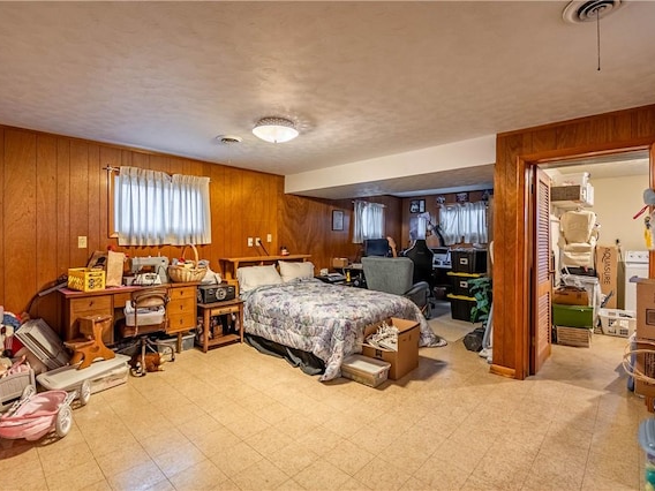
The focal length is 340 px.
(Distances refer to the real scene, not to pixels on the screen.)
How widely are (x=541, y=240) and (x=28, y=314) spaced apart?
5128 millimetres

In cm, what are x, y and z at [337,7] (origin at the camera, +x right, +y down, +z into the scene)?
(4, -104, 149)

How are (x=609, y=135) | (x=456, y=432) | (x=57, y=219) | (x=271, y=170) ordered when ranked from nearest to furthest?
(x=456, y=432), (x=609, y=135), (x=57, y=219), (x=271, y=170)

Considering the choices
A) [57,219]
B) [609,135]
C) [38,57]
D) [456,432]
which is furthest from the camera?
[57,219]

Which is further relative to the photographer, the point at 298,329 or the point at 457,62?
the point at 298,329

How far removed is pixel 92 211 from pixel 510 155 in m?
4.25

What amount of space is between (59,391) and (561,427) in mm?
3554

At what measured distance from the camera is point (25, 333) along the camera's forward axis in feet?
9.29

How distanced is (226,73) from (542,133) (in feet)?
8.77

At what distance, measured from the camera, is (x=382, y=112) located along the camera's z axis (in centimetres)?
275

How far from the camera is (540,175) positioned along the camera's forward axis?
3.45m

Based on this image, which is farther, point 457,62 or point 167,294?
point 167,294

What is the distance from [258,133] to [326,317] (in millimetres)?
1795

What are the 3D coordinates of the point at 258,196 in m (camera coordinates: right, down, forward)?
(-1.04, -0.74, 5.13)

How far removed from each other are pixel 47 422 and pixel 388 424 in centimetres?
219

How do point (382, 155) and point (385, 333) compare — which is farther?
point (382, 155)

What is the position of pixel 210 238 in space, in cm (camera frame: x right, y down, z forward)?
(-157, -10, 451)

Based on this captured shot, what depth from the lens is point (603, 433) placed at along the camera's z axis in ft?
7.58

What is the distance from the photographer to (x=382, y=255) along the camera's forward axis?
6670mm

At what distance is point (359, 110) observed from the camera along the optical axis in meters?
2.70

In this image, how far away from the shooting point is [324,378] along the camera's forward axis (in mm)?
3052

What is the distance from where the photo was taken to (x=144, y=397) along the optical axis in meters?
2.75

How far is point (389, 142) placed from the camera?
357 cm
